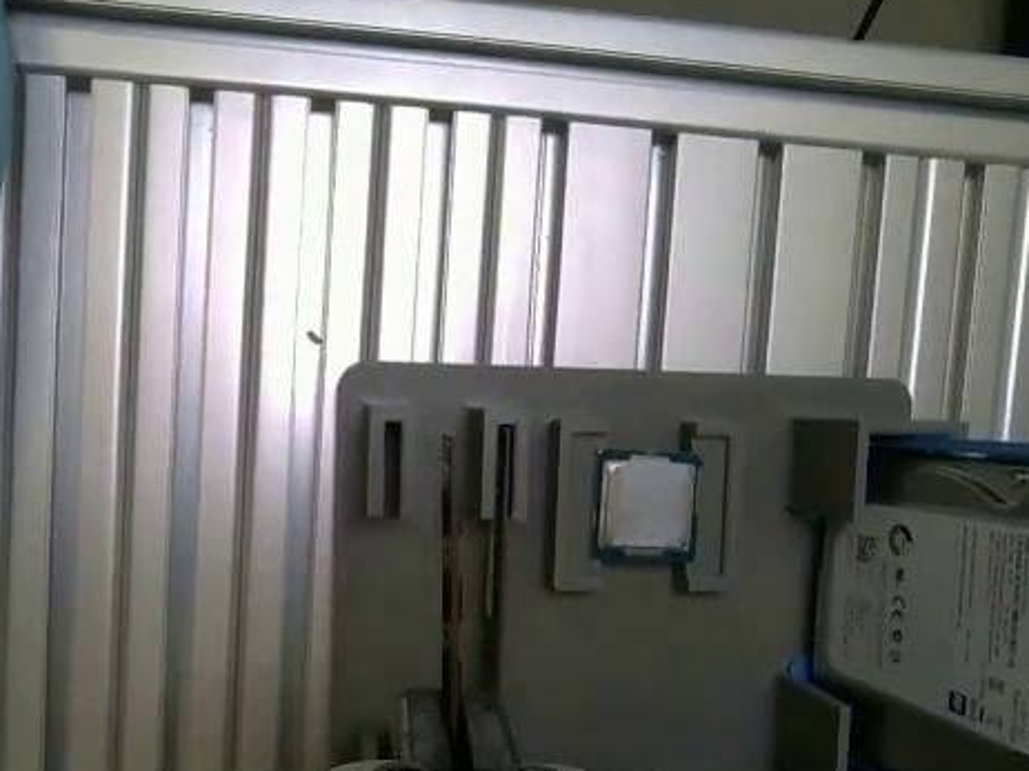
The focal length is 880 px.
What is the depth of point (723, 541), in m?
0.30
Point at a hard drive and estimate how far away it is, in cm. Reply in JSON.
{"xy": [974, 603], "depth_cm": 24.0}
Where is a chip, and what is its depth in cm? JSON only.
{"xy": [650, 507], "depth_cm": 29.4}
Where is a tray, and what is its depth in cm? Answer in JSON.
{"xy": [407, 409], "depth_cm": 27.4}
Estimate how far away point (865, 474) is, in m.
0.27
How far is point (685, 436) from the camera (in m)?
0.30
